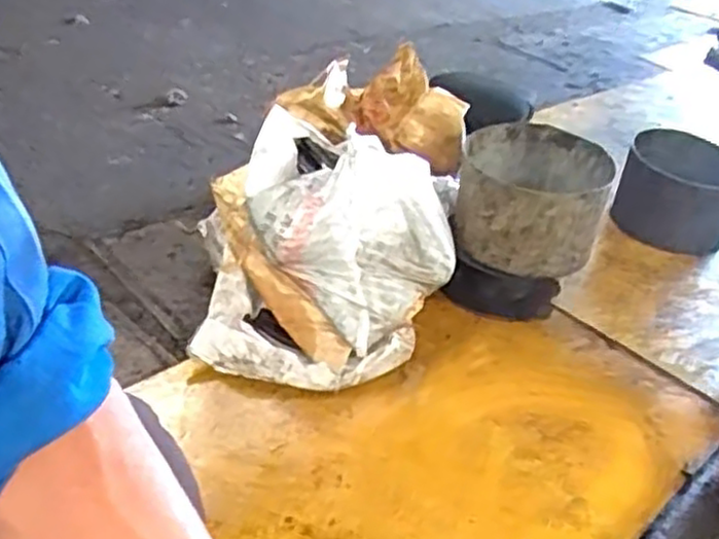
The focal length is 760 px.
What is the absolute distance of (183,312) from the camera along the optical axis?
1379 mm

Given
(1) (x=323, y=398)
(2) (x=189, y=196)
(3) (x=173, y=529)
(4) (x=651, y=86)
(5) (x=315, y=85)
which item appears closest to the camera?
(3) (x=173, y=529)

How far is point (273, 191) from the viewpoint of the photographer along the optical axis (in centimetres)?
134.0

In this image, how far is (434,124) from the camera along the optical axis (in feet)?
5.11

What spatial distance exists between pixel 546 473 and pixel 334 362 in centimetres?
38.7

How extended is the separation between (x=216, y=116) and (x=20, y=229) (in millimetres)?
1788

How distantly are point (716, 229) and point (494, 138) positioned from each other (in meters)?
0.60

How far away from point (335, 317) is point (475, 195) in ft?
1.11

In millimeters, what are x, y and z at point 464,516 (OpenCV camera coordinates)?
(152, 358, 1099)

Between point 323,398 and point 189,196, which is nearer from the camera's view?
point 323,398

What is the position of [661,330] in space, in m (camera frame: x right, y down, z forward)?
(0.607, 0.123, 1.523)

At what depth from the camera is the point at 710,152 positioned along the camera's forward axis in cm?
177.7

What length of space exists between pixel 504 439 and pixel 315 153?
60.7 centimetres

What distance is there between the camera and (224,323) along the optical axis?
1264mm

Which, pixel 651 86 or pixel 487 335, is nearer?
pixel 487 335

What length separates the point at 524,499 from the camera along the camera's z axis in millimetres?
1139

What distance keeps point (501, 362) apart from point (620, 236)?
572 millimetres

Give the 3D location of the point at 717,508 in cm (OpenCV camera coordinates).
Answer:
(52.4, 35.0, 111.0)

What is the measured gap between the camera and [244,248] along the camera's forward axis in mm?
1344

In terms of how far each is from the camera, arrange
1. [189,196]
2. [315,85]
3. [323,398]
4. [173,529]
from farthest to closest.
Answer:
[189,196], [315,85], [323,398], [173,529]

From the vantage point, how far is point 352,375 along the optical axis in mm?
1297

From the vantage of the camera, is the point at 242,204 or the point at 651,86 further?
the point at 651,86

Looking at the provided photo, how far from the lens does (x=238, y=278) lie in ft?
4.32
